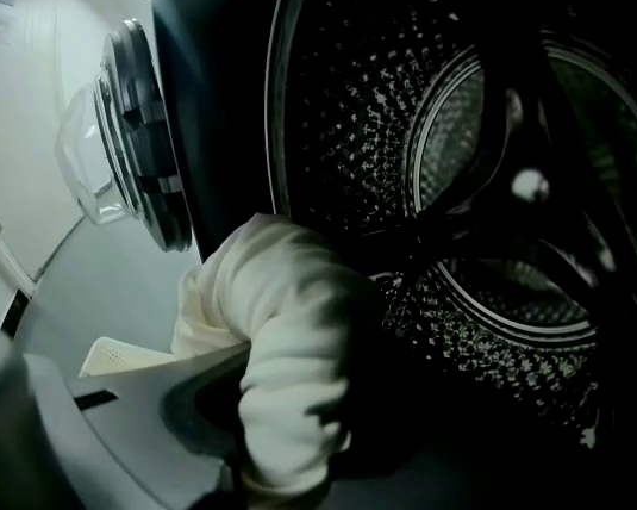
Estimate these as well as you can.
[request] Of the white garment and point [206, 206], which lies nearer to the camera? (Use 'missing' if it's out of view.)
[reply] The white garment.
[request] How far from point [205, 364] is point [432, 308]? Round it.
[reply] 15 inches.
